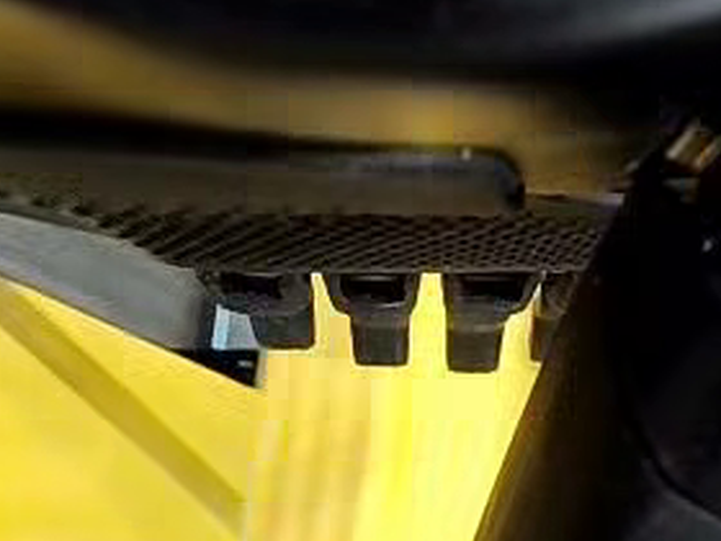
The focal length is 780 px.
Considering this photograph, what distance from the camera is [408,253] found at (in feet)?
0.287

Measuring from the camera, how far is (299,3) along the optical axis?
0.183 ft

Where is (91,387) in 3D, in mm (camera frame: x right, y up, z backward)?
(-191, -86, -579)

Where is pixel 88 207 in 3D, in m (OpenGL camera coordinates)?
(-0.025, 0.005, -0.077)

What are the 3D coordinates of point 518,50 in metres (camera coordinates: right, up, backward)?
(0.011, 0.015, -0.055)

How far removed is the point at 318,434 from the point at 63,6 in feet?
0.665

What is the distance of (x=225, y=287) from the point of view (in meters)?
0.114

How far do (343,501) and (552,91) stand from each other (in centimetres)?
19.7

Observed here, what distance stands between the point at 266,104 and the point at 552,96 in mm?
21

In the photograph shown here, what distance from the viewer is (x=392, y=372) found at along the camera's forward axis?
0.239m

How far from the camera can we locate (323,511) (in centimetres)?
23.8

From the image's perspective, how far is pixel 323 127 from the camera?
62 millimetres

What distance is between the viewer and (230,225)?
0.277 feet

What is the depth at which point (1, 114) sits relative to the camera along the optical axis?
65 mm

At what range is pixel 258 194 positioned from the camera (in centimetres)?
7.1
